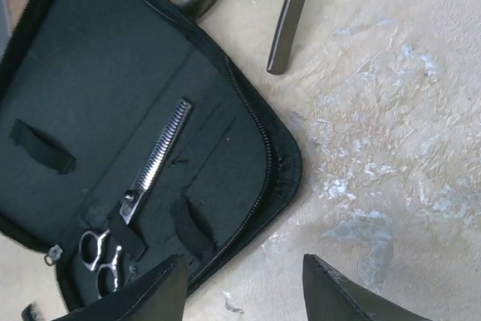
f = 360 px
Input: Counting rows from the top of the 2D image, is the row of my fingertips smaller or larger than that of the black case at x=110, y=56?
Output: larger
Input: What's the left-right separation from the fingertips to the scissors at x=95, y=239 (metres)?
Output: left by 0.107 metres
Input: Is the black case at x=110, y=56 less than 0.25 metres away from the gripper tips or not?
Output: yep
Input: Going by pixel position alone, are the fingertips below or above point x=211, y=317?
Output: above
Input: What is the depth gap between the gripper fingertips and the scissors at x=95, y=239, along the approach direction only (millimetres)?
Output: approx. 76 millimetres
